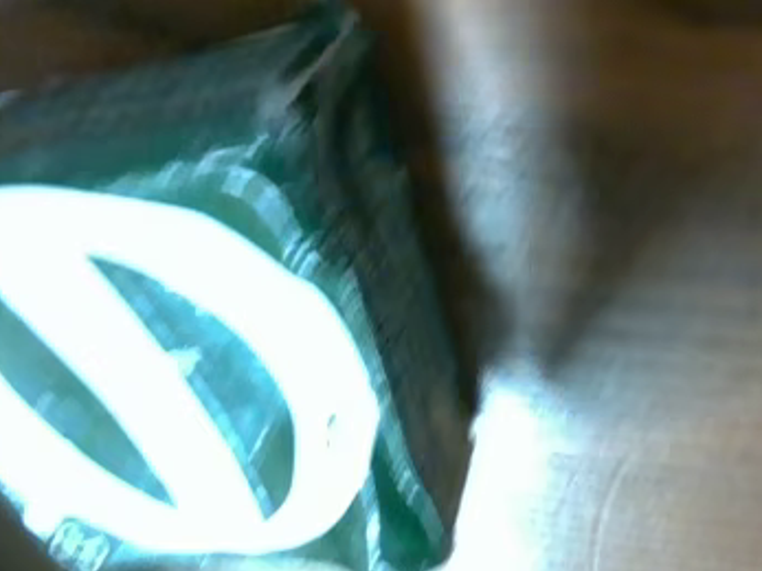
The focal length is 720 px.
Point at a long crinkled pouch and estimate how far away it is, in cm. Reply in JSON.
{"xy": [110, 260], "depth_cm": 6.6}
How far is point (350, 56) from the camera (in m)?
0.072
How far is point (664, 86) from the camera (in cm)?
7.5
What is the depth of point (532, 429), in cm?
11.2
